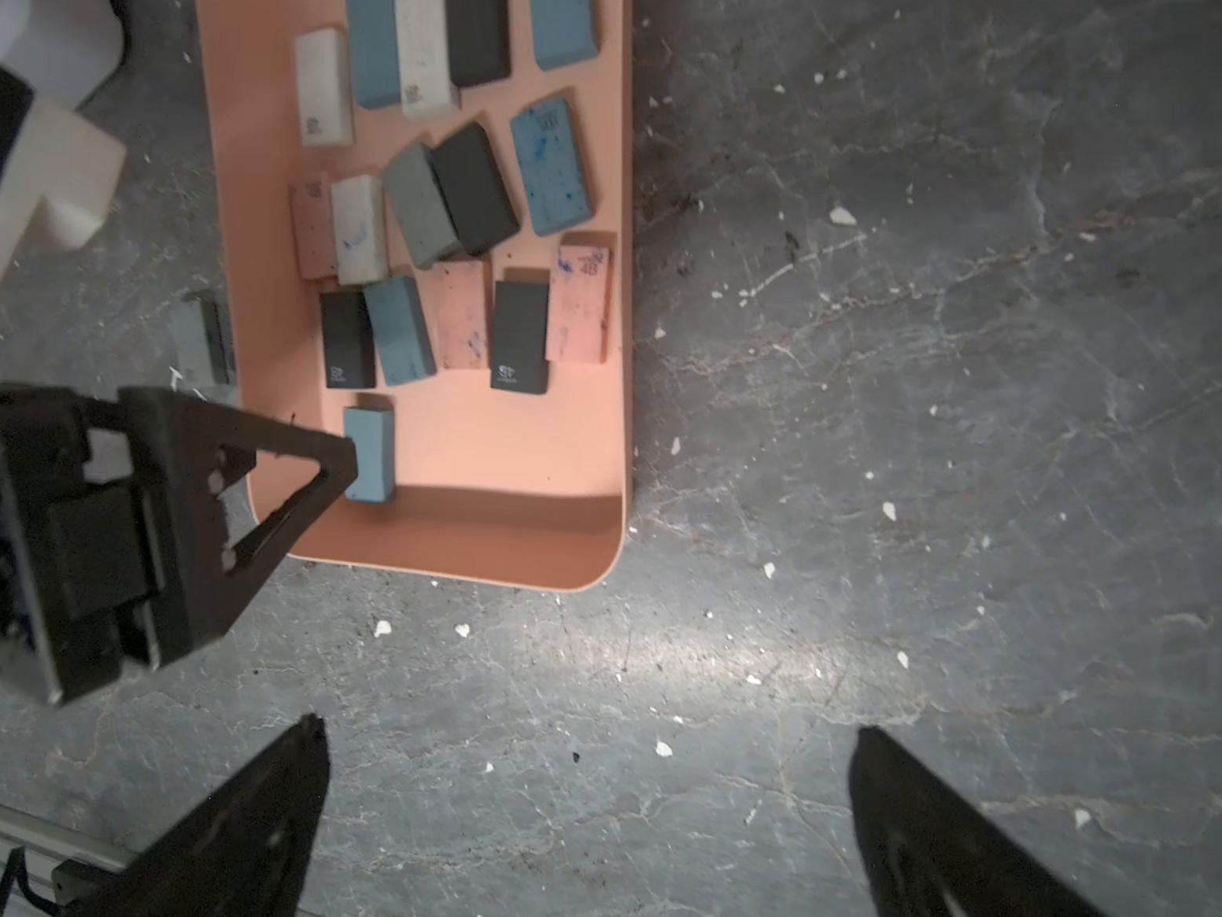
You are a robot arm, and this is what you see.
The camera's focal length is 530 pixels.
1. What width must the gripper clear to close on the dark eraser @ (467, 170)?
2.7 centimetres
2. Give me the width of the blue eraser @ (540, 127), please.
2.5 centimetres
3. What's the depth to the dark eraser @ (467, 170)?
22.8 centimetres
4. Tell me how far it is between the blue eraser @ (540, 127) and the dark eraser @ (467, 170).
3.6 centimetres
